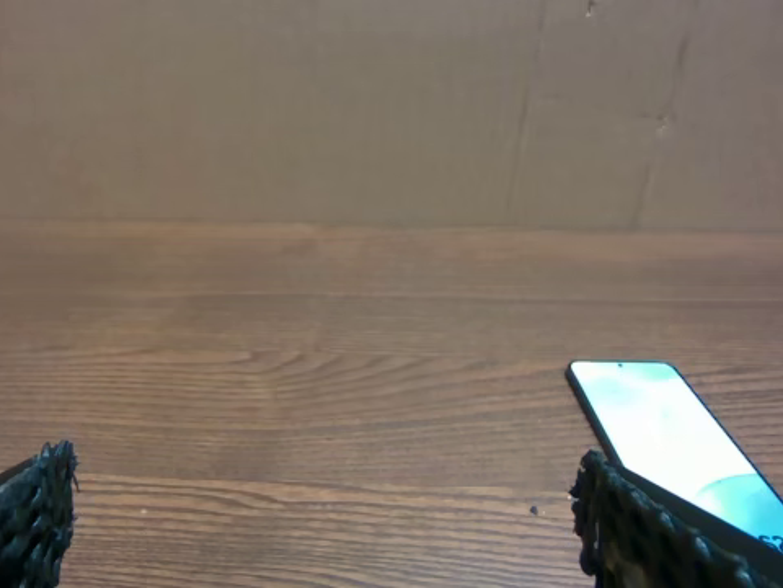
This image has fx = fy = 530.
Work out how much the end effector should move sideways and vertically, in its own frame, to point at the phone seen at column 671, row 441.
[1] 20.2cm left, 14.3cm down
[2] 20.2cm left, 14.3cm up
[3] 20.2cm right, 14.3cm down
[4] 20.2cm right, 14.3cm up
[3]
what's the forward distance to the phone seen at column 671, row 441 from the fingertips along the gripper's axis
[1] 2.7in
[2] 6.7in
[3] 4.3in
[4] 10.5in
[2]
